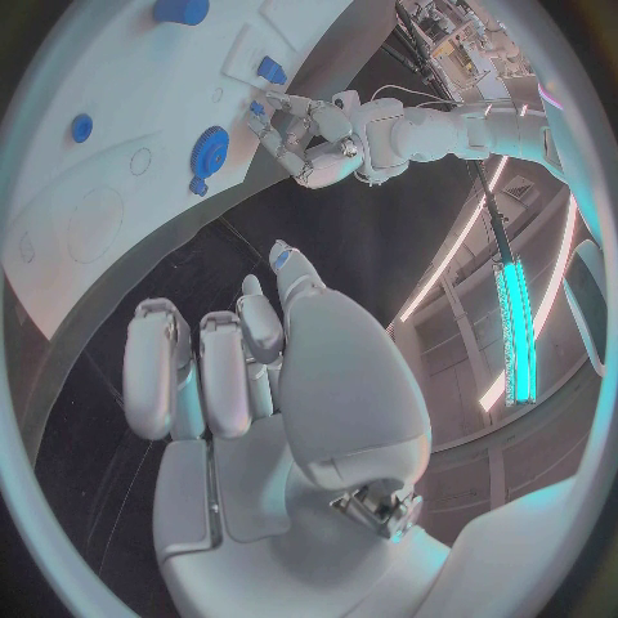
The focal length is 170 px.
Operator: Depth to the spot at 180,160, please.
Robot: Around 150 millimeters.
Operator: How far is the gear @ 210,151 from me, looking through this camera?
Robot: Around 169 millimeters.
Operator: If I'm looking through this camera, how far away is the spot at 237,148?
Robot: Around 244 millimeters.
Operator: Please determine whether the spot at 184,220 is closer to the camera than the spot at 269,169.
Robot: Yes.
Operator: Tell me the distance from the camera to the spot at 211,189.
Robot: Around 261 millimeters.
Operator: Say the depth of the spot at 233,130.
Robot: Around 199 millimeters.
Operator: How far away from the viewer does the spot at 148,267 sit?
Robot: Around 206 millimeters.
